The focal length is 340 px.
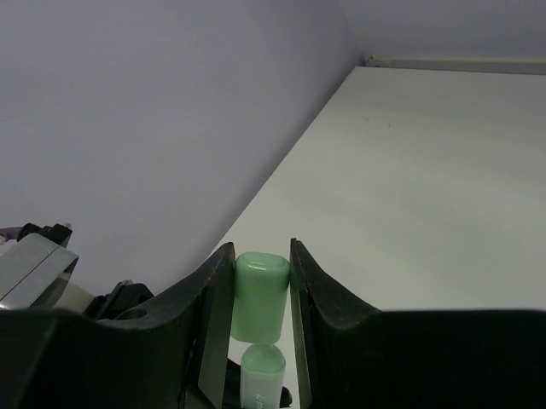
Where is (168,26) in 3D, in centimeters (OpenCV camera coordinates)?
(-16.7, -28.3, 52.4)

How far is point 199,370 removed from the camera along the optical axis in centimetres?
7.3

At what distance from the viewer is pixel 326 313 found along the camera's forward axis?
0.074 m

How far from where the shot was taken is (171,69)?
54.9 cm

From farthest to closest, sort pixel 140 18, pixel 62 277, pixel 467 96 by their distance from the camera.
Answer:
1. pixel 467 96
2. pixel 140 18
3. pixel 62 277

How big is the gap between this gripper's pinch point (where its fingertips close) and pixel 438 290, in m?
0.341

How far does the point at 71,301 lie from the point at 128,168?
0.410 m

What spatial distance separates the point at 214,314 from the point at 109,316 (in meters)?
0.137

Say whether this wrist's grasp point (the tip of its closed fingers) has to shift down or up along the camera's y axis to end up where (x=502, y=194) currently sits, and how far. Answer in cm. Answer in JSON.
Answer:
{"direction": "up", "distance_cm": 3.5}

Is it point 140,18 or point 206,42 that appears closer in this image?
point 140,18

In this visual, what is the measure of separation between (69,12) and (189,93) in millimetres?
195

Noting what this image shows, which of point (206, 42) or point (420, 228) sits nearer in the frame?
point (420, 228)

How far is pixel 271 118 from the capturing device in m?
0.688

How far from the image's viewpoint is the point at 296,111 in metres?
0.714

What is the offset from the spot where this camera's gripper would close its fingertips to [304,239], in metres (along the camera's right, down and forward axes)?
(0.056, 0.036, 0.419)

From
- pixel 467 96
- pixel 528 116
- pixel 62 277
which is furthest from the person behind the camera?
pixel 467 96

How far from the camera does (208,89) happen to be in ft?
1.950

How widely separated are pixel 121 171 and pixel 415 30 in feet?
1.865

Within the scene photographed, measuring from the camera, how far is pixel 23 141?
471mm

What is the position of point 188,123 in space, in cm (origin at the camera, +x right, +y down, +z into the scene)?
(-15.3, -14.8, 59.5)

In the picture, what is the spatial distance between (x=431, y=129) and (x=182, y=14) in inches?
17.32

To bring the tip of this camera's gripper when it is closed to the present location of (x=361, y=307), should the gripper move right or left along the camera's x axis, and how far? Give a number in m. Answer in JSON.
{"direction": "right", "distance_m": 0.026}

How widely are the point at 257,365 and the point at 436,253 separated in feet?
1.101

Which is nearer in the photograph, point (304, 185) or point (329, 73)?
point (304, 185)

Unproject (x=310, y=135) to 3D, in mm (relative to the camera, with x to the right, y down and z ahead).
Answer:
(77, -150, 713)

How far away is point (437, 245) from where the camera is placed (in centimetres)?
43.9

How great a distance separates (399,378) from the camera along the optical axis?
0.030m
